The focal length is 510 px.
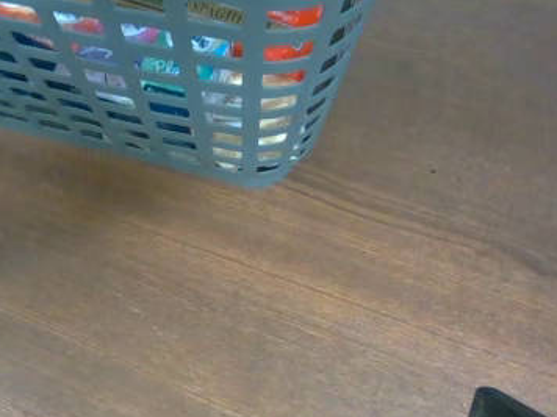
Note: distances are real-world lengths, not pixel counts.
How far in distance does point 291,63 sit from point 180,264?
201 millimetres

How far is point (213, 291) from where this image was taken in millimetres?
387

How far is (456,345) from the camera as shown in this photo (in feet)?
1.252

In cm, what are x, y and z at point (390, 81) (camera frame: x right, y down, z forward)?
(9.8, -11.4, 47.9)

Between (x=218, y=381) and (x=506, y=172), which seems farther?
(x=506, y=172)

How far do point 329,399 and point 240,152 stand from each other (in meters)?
0.185

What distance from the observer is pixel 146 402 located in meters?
0.349

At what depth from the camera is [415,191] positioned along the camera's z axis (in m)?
0.433

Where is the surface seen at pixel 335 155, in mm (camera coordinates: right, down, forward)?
(46, -45, 443)

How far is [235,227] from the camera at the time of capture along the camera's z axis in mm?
411

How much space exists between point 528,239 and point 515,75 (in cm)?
15.9

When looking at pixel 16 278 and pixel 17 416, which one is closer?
pixel 17 416

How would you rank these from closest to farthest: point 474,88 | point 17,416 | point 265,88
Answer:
point 265,88 < point 17,416 < point 474,88

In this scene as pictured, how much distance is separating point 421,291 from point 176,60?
25.3 cm

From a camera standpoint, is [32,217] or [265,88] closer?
[265,88]

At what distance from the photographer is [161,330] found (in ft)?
1.218

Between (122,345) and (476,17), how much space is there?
440mm

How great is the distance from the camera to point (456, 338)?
38.4 cm

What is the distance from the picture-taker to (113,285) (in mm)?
384

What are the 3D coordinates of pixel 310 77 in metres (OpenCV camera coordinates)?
(0.015, -0.068, 0.269)

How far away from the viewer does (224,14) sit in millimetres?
226

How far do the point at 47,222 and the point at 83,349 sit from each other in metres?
0.112

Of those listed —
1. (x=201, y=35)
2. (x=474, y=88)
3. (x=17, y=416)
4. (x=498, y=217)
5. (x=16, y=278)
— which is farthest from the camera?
(x=474, y=88)
